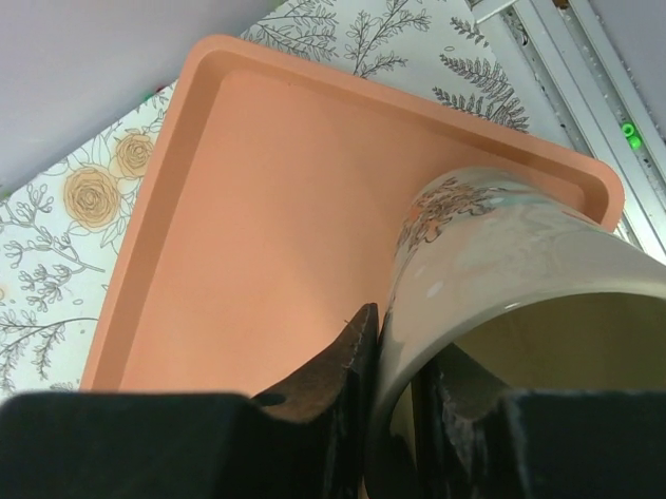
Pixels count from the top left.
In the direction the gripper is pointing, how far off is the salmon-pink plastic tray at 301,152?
I'd say 121 millimetres.
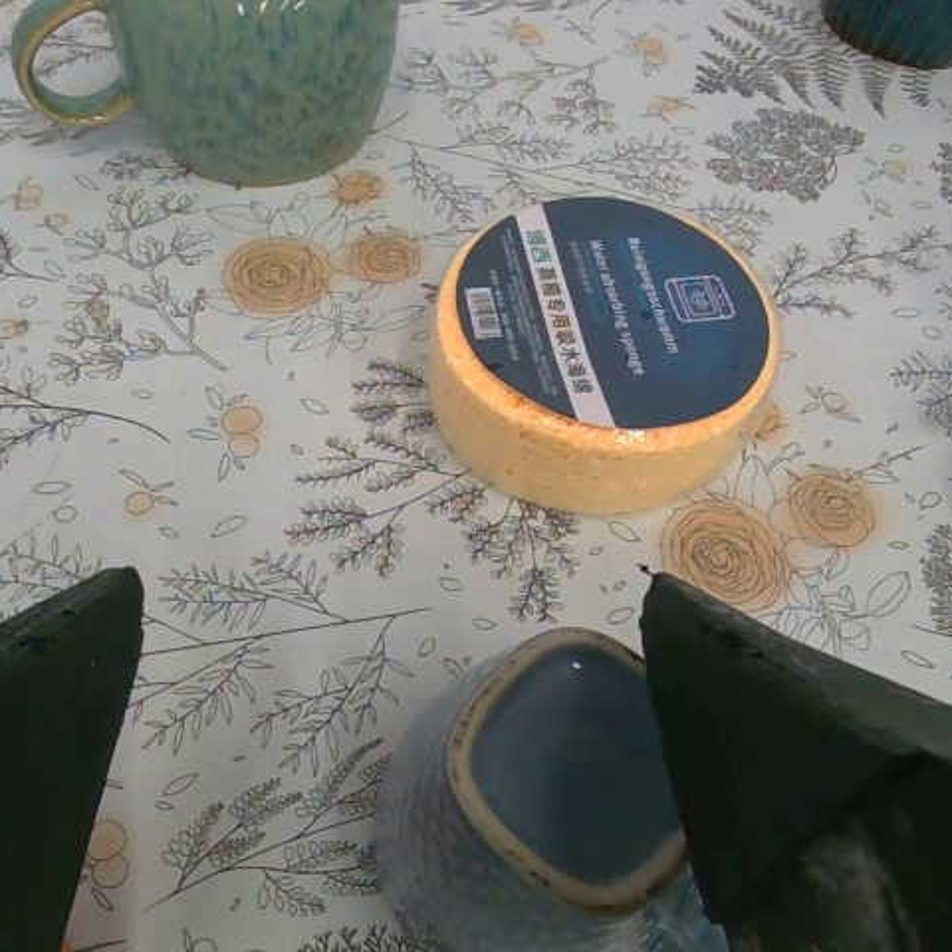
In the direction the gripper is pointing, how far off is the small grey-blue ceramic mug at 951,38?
I'd say 315 millimetres.
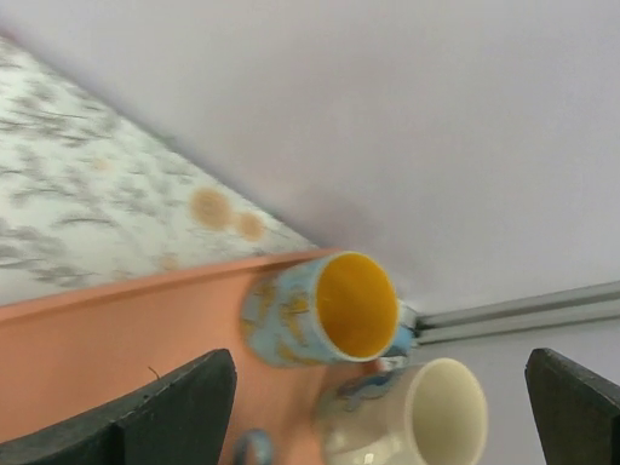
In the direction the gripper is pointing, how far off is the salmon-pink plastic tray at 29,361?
I'd say 105 millimetres.
